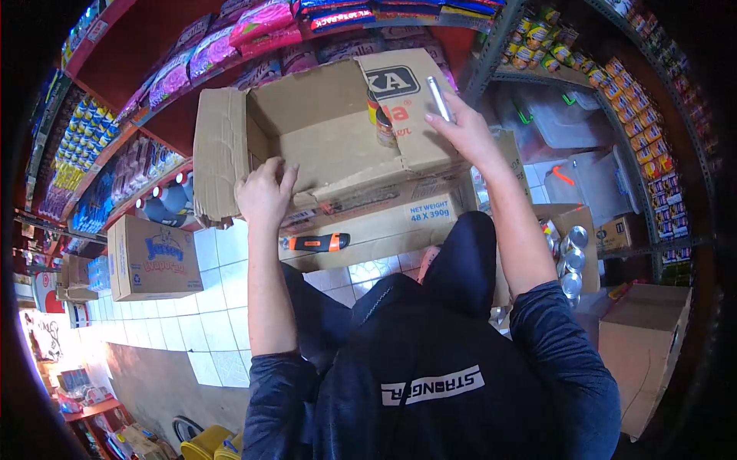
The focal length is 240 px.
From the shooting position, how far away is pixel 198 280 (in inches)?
34.43

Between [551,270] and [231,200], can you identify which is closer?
[551,270]

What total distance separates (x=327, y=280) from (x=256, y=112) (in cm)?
65.9

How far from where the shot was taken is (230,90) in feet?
1.202

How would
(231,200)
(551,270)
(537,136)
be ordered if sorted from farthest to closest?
(537,136)
(231,200)
(551,270)

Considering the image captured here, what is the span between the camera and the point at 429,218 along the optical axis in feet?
1.802

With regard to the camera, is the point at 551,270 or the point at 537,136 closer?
the point at 551,270

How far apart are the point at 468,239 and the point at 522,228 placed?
0.266m

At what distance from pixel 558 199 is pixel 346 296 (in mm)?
1012

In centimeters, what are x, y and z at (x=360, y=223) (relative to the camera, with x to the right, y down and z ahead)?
(-2.8, -2.0, 56.5)

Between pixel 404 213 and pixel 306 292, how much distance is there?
0.315 meters

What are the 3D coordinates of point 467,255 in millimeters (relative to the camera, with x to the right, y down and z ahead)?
(223, 57, 518)

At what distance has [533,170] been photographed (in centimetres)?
96.5

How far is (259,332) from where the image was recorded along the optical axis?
29.0cm

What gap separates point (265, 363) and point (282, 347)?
4.0 centimetres

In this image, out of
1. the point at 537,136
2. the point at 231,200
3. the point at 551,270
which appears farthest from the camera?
the point at 537,136

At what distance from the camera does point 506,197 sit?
26.9 cm

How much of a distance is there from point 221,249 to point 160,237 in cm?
32.0

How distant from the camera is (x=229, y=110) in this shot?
360 millimetres

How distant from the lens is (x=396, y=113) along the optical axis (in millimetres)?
387

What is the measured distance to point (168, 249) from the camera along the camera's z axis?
72.9cm

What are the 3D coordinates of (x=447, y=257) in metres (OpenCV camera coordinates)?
(0.193, 0.066, 0.578)
